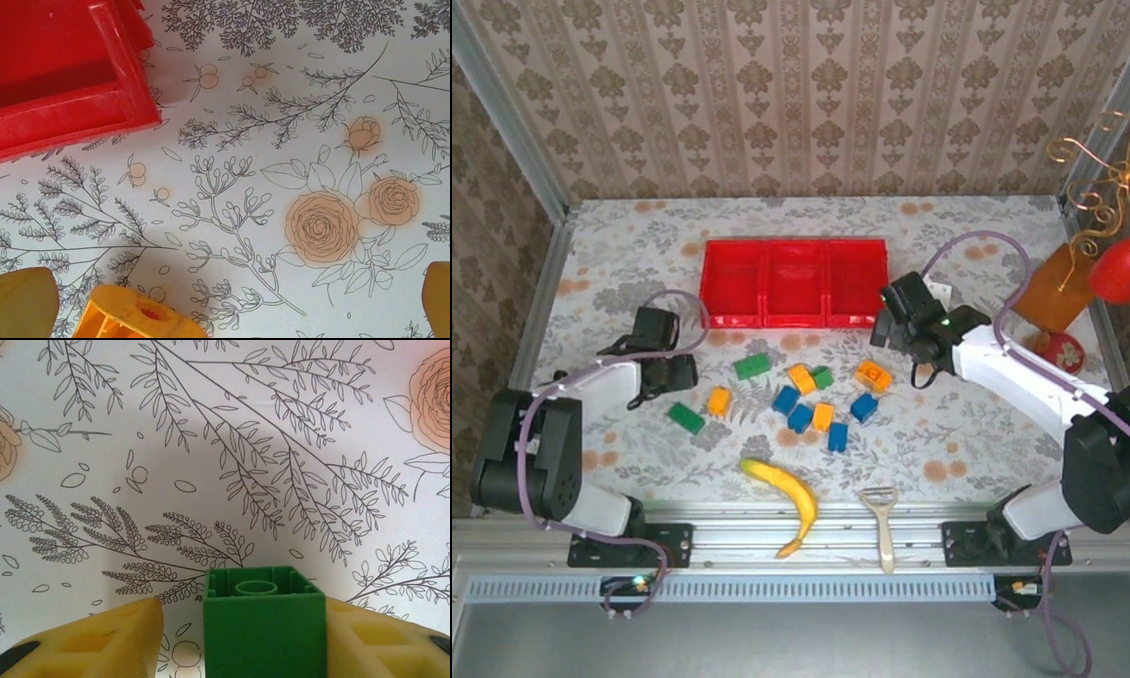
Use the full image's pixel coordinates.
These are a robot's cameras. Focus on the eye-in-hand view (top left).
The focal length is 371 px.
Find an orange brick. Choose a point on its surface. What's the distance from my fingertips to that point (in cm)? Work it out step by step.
Where the fingertips would meet: pixel (240, 284), depth: about 9.3 cm
Orange brick: pixel (133, 333), depth: about 16.7 cm
Forward = object depth - fingertip depth = 16.7 - 9.3 = 7.4 cm
Right of the fingertips: about -4.8 cm
Down from the fingertips: about 5.1 cm
Distance = sqrt(forward^2 + right^2 + down^2) = sqrt(7.4^2 + (-4.8)^2 + 5.1^2) = 10.2 cm
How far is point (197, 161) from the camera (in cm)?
21.0
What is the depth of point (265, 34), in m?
0.218
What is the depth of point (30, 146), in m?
0.185
